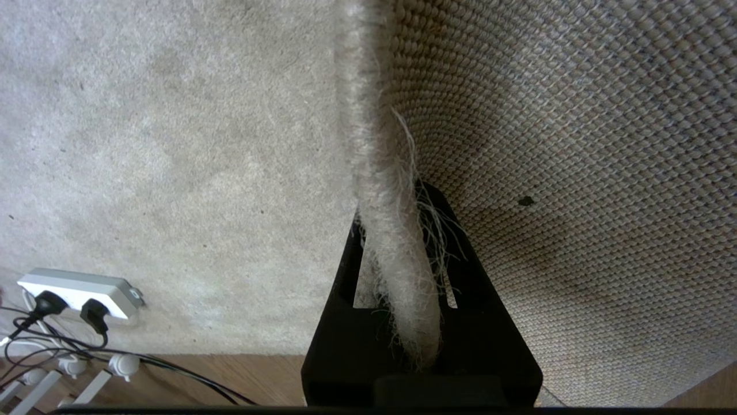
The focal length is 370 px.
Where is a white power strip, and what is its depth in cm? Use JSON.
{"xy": [78, 290], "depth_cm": 52.9}
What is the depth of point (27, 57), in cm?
31.1
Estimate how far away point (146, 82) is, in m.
0.29
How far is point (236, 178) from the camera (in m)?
0.34
